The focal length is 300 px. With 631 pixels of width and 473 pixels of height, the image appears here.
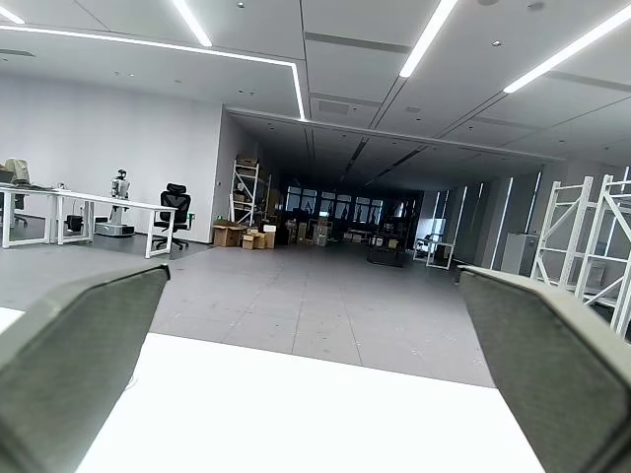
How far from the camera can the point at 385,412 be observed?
0.393 meters

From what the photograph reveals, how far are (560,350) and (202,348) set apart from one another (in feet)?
1.619

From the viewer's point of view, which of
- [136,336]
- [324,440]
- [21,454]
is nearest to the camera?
[21,454]

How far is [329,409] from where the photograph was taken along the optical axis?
38.1 centimetres

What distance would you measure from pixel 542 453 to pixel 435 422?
37.9 cm

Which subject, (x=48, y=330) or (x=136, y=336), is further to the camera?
(x=136, y=336)

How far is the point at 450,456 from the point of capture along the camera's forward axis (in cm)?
33.4

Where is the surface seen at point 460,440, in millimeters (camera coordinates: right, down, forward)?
(176, 226, 361)

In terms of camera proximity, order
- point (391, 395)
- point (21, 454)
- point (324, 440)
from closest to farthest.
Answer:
1. point (21, 454)
2. point (324, 440)
3. point (391, 395)

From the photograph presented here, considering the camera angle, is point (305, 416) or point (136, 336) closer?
point (136, 336)

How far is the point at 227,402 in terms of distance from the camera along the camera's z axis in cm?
36.8

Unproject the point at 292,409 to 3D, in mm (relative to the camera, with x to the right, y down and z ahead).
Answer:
(-28, 193, 371)

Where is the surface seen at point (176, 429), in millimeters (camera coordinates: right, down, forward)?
(-145, 185, 316)

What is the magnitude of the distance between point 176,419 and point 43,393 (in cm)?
33.8

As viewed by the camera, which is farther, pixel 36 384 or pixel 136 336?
pixel 136 336

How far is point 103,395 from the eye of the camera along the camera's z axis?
0.066 meters

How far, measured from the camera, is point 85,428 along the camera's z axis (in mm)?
61

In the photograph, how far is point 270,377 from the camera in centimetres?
42.8

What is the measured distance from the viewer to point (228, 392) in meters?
0.384

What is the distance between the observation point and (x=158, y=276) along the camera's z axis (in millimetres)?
86

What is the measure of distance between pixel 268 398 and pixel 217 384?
0.072 meters
